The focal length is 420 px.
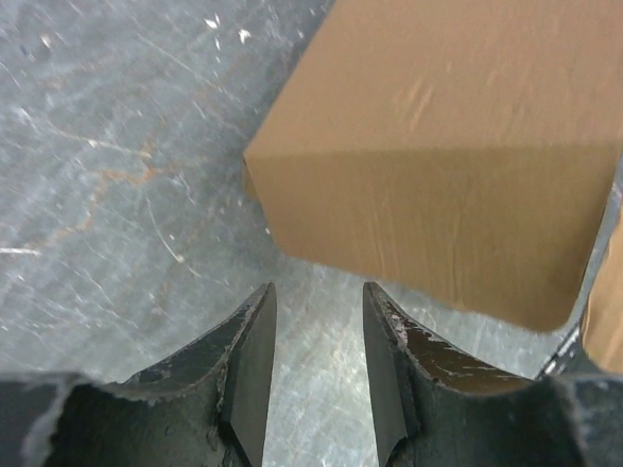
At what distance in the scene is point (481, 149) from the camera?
116 mm

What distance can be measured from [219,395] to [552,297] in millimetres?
98

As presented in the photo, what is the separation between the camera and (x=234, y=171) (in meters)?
0.290

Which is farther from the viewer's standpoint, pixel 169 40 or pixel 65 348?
pixel 169 40

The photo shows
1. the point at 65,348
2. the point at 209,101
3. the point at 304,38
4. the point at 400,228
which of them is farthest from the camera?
the point at 304,38

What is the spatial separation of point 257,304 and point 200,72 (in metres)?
0.235

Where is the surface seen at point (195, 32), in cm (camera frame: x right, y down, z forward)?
(-8.5, -14.9, 30.7)

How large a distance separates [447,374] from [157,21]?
1.052ft

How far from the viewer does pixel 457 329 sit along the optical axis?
1.013 feet

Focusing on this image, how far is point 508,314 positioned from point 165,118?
0.248m

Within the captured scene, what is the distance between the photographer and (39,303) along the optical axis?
240 millimetres

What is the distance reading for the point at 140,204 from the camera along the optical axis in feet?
0.879

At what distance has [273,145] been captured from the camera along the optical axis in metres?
0.211

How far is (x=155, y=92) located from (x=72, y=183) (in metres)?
0.082

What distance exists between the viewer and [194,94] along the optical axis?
0.295 meters

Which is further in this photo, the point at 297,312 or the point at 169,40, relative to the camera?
the point at 169,40

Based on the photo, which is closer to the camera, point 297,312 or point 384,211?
point 384,211

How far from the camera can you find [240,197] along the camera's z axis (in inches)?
11.30

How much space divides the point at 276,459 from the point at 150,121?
234mm

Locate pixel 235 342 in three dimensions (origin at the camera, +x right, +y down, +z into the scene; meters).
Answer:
(-0.017, 0.024, 0.092)

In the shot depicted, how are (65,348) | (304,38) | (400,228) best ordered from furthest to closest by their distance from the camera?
(304,38), (65,348), (400,228)

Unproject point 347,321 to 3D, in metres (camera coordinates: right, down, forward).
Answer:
(0.025, 0.061, 0.287)

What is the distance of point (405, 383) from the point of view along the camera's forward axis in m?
0.066
